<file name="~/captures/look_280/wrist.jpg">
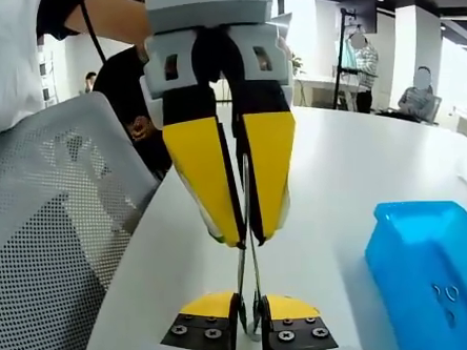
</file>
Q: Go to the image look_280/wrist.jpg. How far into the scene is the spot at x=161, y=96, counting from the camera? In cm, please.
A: 9.4 centimeters
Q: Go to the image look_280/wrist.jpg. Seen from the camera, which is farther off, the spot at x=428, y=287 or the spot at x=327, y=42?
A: the spot at x=327, y=42
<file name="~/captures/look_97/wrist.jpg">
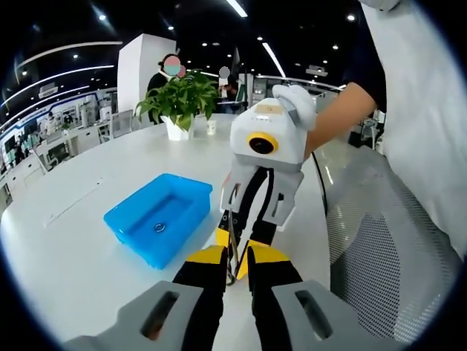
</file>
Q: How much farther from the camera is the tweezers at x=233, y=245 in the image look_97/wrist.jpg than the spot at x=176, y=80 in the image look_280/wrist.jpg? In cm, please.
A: 5.5 centimeters
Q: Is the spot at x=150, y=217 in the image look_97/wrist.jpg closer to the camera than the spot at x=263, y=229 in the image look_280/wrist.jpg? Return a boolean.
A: false
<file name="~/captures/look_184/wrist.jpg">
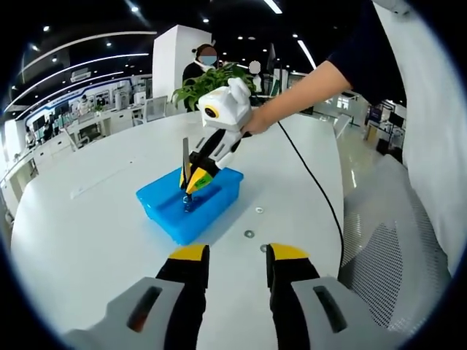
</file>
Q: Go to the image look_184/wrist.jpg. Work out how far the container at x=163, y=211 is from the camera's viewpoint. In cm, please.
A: 25.7 centimeters
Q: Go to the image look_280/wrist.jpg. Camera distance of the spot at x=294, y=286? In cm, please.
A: 15.1 centimeters
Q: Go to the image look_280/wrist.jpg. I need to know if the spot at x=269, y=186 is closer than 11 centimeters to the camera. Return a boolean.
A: true
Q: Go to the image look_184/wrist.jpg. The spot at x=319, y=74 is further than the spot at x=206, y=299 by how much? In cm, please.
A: 7.0 centimeters
